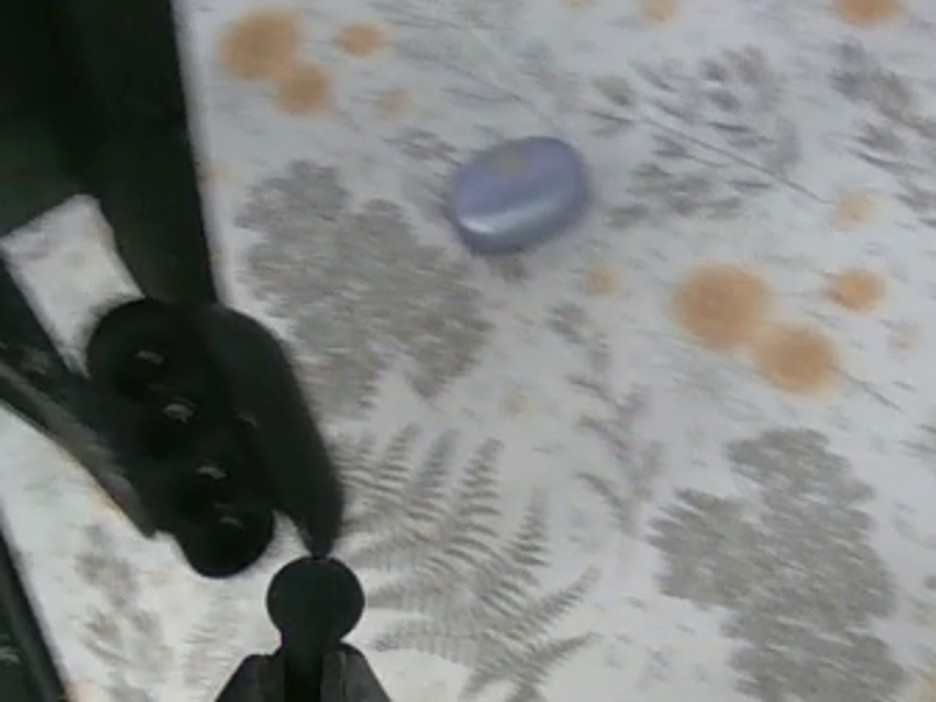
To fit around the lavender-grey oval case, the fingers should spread 2.4 inches.
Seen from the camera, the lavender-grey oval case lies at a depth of 21.0 inches.
